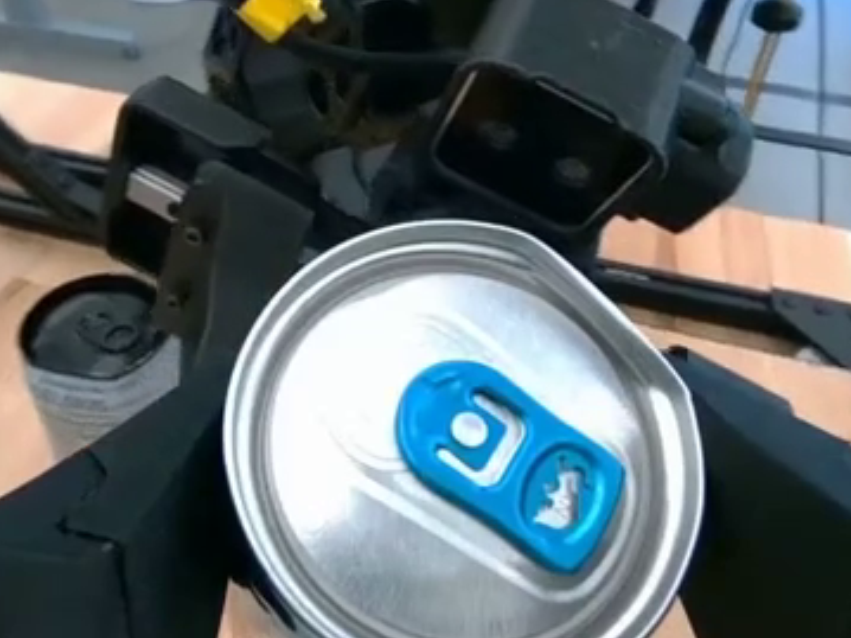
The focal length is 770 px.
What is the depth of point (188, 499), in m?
0.074
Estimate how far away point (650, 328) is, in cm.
45.2
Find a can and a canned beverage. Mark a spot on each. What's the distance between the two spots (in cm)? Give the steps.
Can: pixel (103, 359), depth: about 27.1 cm
Canned beverage: pixel (465, 470), depth: about 8.1 cm
Gap across the image: about 10.7 cm
Depth gap = 27.1 - 8.1 = 19.0 cm
Distance = sqrt(gap across the image^2 + depth gap^2) = sqrt(10.7^2 + 19.0^2) = 21.8 cm
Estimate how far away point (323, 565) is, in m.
0.078
